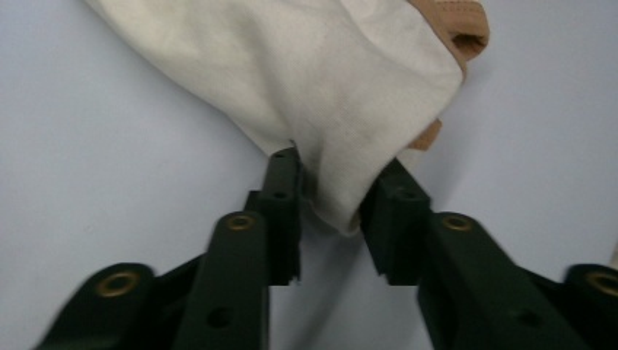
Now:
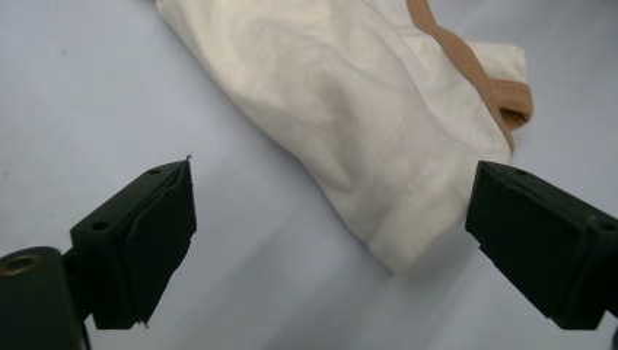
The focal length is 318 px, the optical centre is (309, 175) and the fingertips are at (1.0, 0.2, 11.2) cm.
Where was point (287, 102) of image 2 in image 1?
[202, 49]
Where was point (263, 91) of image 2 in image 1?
[175, 41]
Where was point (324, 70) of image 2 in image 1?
[233, 1]
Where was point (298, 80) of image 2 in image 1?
[207, 20]
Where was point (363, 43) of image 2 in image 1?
out of view
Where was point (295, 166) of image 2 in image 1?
[223, 122]
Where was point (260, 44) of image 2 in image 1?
out of view
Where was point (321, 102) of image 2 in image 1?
[237, 40]
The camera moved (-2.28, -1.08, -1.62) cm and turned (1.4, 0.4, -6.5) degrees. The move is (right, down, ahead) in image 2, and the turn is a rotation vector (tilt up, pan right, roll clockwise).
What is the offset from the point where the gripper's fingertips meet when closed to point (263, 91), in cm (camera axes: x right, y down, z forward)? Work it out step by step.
Same point in image 1: (175, 41)
Lens distortion: small
Corrected for the turn = (175, 41) rotated by (-1.4, -0.4, 6.5) degrees = (189, 35)
Disparity in x = 189 - 263 = -74 px
Pixels from centre = 189 - 309 = -120 px
Depth = (focal length * move right - pixels from centre * move ahead) / disparity = (318 * (-2.28) - (-120) * (-1.62)) / (-74) = (-725.04 - 194.4) / (-74) = -919.44 / (-74) = 12.4 cm
Right of the camera = (x - centre x) * depth / focal length = (263 - 309) * 12.4 / 318 = -1.8 cm
Down from the camera = (y - centre y) * depth / focal length = (91 - 175) * 12.4 / 318 = -3.3 cm
From the fingertips = (right, down, depth) - fingertips = (-1.8, -3.3, 12.4) - (1.0, 0.2, 11.2) = (-2.8, -3.5, 1.2) cm
Would the fingertips close on that exact spot? no
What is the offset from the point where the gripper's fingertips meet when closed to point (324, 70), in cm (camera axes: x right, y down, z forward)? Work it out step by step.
Same point in image 1: (233, 1)
Lens distortion: small
Corrected for the turn = (233, 1) rotated by (-1.4, -0.4, 6.5) degrees = (251, 3)
Disparity in x = 251 - 324 = -73 px
Pixels from centre = 251 - 309 = -58 px
Depth = (focal length * move right - pixels from centre * move ahead) / disparity = (318 * (-2.28) - (-58) * (-1.62)) / (-73) = (-725.04 - 93.96) / (-73) = -819 / (-73) = 11.2 cm
Right of the camera = (x - centre x) * depth / focal length = (324 - 309) * 11.2 / 318 = 0.5 cm
Down from the camera = (y - centre y) * depth / focal length = (70 - 175) * 11.2 / 318 = -3.7 cm
From the fingertips = (right, down, depth) - fingertips = (0.5, -3.7, 11.2) - (1.0, 0.2, 11.2) = (-0.5, -3.9, 0.0) cm
Would the fingertips close on that exact spot? no
